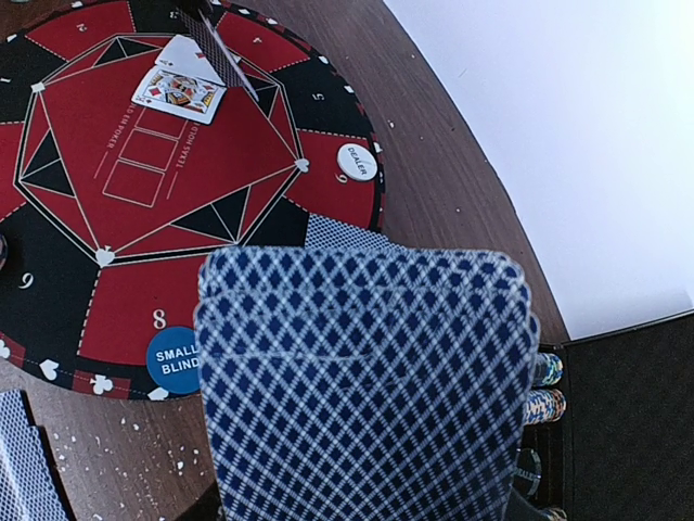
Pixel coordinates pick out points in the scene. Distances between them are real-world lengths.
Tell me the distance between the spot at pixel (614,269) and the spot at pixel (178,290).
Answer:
52.1 cm.
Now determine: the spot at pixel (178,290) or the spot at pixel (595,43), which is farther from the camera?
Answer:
The spot at pixel (595,43).
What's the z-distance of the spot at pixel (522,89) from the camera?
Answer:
47.8 cm.
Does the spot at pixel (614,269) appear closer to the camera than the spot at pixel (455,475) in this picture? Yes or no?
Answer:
No.
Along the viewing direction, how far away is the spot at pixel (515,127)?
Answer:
50.2 cm.
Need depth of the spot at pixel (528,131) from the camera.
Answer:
48.8 cm.
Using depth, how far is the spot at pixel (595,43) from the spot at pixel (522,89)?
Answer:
13.9 cm.
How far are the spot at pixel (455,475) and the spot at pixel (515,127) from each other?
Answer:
55.5 cm.
